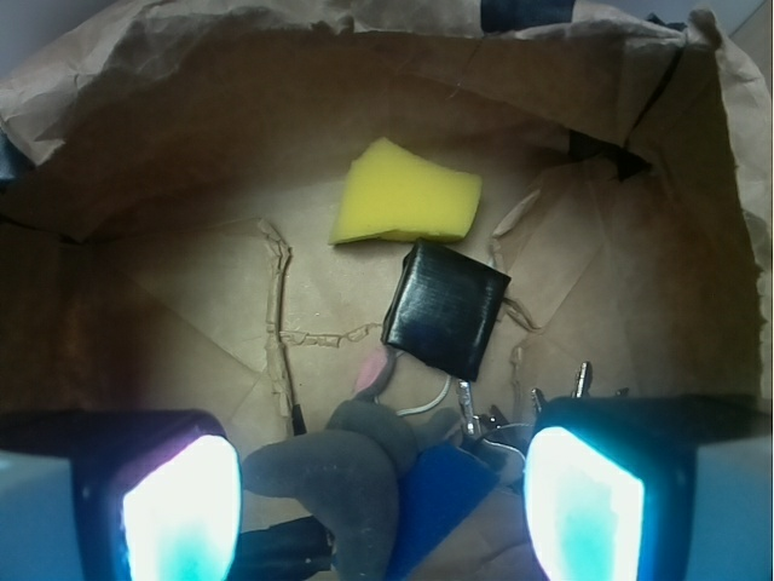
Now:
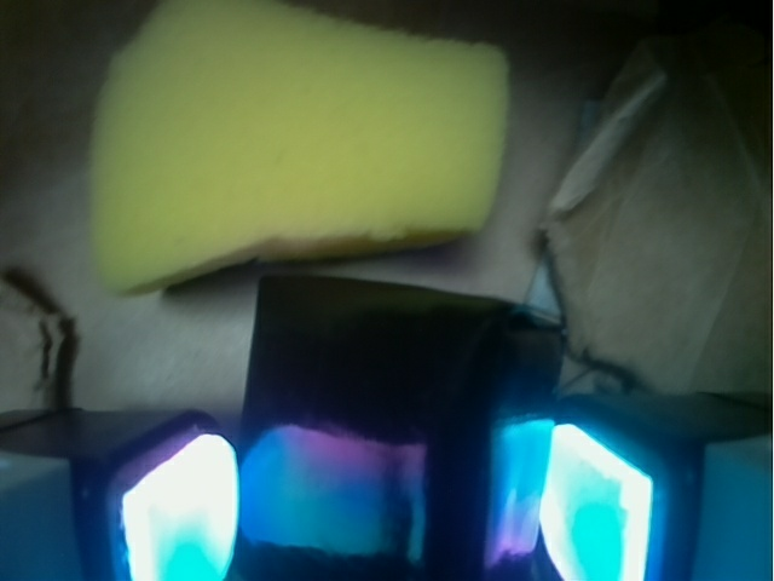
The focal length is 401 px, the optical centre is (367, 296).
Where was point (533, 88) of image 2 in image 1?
[503, 181]
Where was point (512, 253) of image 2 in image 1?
[481, 250]
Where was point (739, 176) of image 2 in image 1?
[593, 230]
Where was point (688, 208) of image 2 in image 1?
[563, 242]
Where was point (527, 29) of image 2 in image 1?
[505, 154]
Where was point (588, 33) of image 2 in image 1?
[533, 158]
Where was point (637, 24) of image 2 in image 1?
[557, 156]
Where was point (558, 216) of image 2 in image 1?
[495, 236]
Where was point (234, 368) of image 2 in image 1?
[359, 278]
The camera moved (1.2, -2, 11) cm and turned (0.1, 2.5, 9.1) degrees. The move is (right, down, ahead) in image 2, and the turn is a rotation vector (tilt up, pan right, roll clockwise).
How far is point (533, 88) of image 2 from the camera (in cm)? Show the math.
Same point in image 1: (503, 181)
Lens distortion: small
With the camera's turn undone = (503, 181) rotated by (-0.1, -2.5, -9.1) degrees = (464, 165)
Shift in y = 165 - 88 = 77 px
Pixels from centre = 165 - 296 = -131 px
Depth = (focal length · move down - pixels from centre · move ahead) / shift = (401 · (-2) - (-131) · 11) / 77 = (-802 - (-1441)) / 77 = 639 / 77 = 8.3 cm
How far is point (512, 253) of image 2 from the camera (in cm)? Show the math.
Same point in image 1: (481, 250)
Lens distortion: small
With the camera's turn undone = (481, 250) rotated by (-0.1, -2.5, -9.1) degrees = (454, 235)
Shift in x = 454 - 512 = -58 px
Pixels from centre = 454 - 367 = 87 px
Depth = (focal length · move right - pixels from centre · move ahead) / shift = (401 · 1.2 - 87 · 11) / (-58) = (481.2 - 957) / (-58) = -475.8 / (-58) = 8.2 cm
